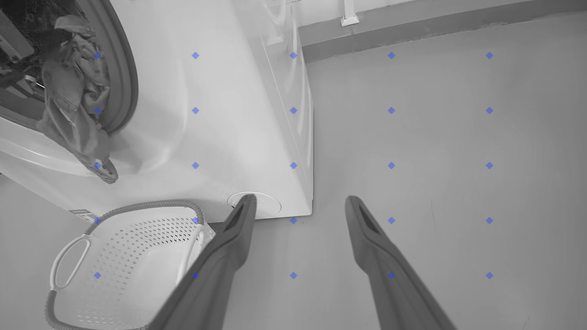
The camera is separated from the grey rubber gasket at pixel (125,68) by 25.8 centimeters.
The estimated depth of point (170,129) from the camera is 32.0 centimeters.
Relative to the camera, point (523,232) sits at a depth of 36.2 centimeters.
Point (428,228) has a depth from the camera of 41.0 centimeters.
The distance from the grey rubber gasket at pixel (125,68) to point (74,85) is 8.8 centimeters.
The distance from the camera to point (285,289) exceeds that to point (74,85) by 12.9 centimeters.
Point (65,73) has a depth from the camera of 27.3 centimeters.
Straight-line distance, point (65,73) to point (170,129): 14.3 centimeters.
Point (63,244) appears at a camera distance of 61.8 centimeters.
